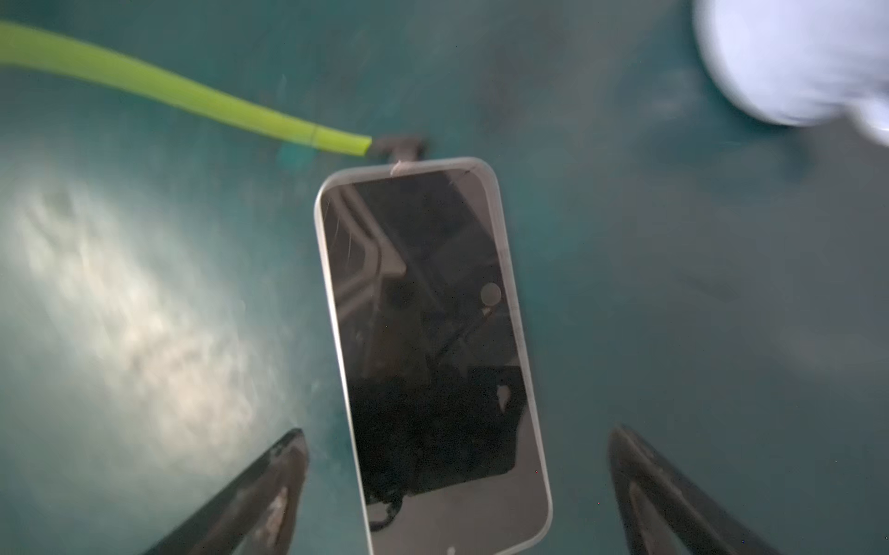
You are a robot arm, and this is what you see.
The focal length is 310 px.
### Along the line the hand is pointing, how far ahead of the fingertips does the phone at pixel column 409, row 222 lie, in meters?
0.07 metres

### Gripper-to-phone alignment offset, please. Measure in meters.
0.02 metres to the left, then 0.04 metres up

